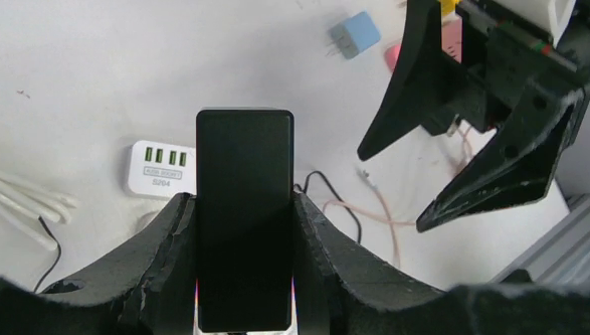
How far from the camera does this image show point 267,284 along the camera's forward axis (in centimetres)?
15.4

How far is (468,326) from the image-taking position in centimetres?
3.8

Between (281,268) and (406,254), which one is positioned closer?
(281,268)

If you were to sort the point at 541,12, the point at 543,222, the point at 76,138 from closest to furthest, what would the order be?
the point at 541,12
the point at 76,138
the point at 543,222

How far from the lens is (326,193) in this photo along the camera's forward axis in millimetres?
483

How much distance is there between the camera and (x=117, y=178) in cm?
38.1

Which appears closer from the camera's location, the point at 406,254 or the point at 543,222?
the point at 406,254

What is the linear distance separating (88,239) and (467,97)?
12.34 inches

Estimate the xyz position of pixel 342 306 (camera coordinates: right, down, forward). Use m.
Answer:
(0.007, 0.021, 0.070)

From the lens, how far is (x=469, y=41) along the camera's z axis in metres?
0.27

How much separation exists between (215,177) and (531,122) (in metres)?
0.18

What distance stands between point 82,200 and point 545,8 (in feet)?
1.15

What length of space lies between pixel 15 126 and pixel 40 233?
0.09 meters

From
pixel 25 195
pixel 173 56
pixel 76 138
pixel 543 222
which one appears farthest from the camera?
pixel 543 222

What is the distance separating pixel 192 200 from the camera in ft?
0.43

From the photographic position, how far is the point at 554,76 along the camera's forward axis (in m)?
0.23

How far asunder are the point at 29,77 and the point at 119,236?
159 millimetres

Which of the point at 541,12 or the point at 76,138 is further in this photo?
the point at 76,138

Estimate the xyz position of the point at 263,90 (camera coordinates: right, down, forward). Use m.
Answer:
(-0.032, -0.084, 0.465)

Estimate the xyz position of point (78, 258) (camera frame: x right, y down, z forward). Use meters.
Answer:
(-0.180, 0.075, 0.355)

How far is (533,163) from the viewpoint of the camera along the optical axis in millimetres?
267

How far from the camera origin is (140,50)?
40.8 centimetres

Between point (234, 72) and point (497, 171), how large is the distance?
0.913 ft
